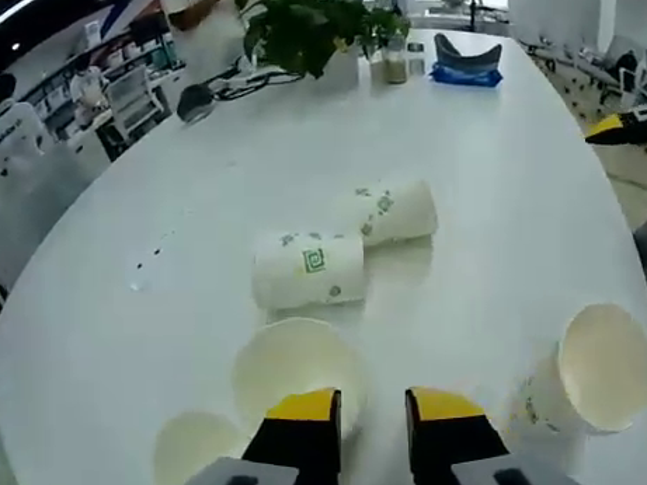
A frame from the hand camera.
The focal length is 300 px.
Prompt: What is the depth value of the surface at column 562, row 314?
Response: Approx. 7.7 inches

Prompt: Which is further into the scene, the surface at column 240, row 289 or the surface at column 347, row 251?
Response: The surface at column 240, row 289

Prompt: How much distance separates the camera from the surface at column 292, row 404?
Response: Approx. 3.7 inches

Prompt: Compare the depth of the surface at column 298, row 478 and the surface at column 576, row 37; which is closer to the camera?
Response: The surface at column 298, row 478

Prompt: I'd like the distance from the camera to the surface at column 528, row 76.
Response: Approx. 24.6 inches

